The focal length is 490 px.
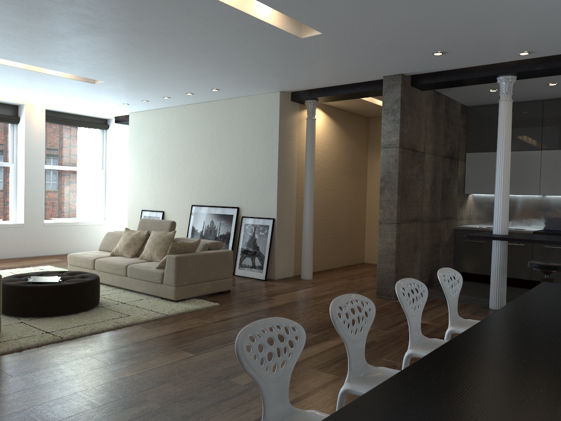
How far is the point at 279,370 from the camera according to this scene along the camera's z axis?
1.98m

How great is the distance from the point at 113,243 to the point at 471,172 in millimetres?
6128

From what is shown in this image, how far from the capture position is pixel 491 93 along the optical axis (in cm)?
743

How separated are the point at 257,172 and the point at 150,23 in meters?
3.57

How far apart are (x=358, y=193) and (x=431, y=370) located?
8.10 m

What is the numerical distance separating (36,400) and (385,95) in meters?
5.32

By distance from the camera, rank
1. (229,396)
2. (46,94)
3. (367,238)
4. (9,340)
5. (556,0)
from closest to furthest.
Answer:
(229,396) → (556,0) → (9,340) → (46,94) → (367,238)

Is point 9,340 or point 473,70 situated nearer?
point 9,340

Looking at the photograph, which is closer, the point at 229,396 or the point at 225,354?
the point at 229,396

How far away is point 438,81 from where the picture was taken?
21.0 ft

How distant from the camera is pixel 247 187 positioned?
26.6ft

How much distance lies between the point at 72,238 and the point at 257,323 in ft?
30.8

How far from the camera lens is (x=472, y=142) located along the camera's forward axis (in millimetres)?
8443

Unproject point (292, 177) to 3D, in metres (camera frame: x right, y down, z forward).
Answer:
(0.20, -0.54, 8.02)

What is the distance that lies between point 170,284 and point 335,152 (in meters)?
4.34

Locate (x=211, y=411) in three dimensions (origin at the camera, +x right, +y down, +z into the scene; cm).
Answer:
(-43, 125, 302)

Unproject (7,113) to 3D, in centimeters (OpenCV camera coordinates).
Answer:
(-532, -190, 948)

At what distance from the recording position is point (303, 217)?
791cm

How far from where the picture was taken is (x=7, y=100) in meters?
9.19

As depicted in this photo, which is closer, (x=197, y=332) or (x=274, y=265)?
(x=197, y=332)

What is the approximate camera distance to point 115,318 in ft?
16.7

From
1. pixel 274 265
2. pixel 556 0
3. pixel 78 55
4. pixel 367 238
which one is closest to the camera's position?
pixel 556 0

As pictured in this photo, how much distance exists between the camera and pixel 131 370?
145 inches
